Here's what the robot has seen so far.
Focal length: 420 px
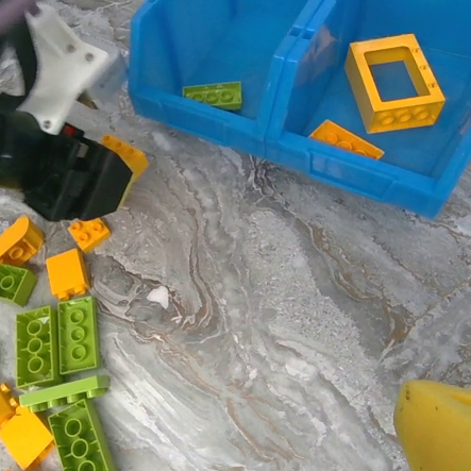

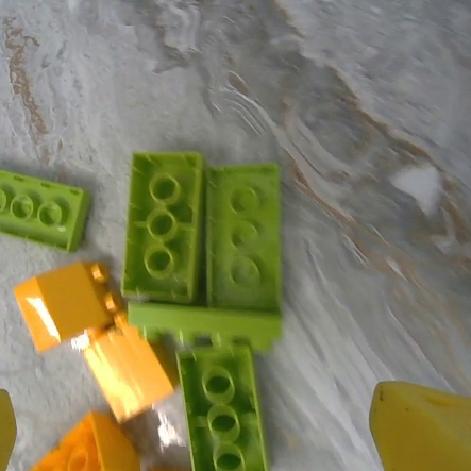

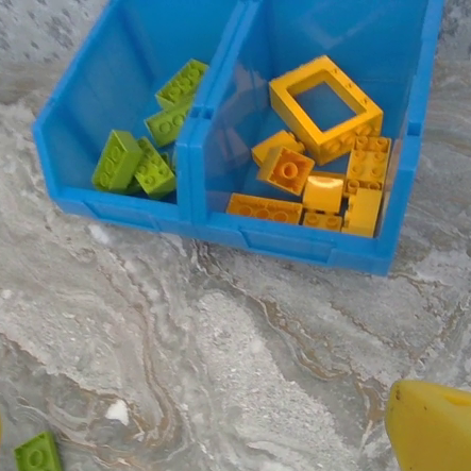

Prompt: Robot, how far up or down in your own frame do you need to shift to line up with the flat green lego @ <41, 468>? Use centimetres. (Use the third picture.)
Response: 23.0 centimeters down.

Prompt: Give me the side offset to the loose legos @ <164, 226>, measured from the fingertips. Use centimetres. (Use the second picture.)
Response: 1.1 centimeters to the left.

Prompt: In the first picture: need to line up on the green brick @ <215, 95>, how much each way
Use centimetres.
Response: 3.1 centimeters to the right and 2.9 centimeters up.

